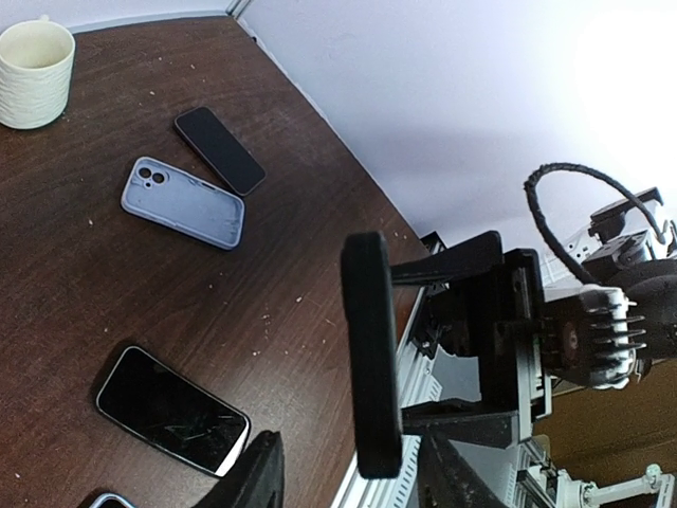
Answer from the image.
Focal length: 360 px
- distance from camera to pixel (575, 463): 206.4cm
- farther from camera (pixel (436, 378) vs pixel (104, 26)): pixel (436, 378)
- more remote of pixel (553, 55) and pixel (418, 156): pixel (418, 156)
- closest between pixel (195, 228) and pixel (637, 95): pixel (195, 228)
